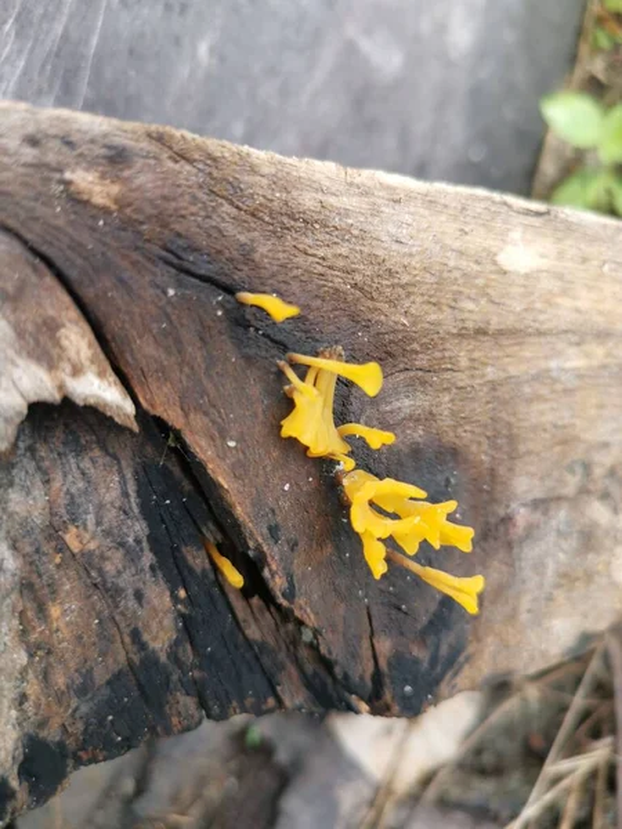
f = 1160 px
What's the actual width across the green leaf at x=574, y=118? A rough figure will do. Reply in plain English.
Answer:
Roughly 1 cm.
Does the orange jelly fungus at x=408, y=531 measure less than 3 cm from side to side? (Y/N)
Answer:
Y
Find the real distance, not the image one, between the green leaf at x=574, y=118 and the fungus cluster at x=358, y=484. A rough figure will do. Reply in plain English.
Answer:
Around 13 cm, point to point.
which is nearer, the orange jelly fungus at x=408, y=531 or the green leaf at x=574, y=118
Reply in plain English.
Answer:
The orange jelly fungus is the nearer one.
